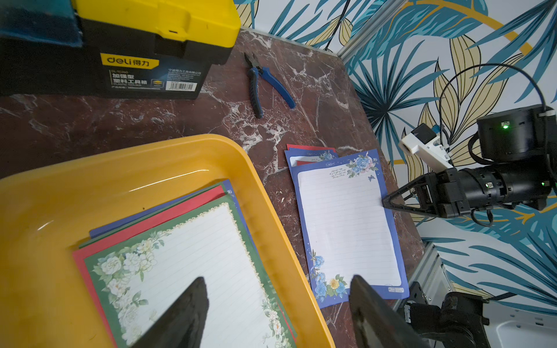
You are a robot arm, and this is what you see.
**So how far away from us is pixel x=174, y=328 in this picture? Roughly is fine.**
The depth is 7 centimeters.

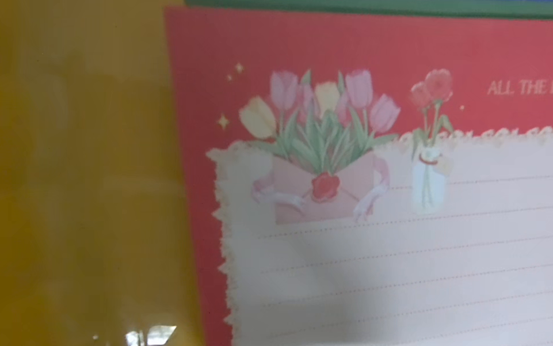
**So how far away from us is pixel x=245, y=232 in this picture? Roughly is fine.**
The depth is 10 centimeters.

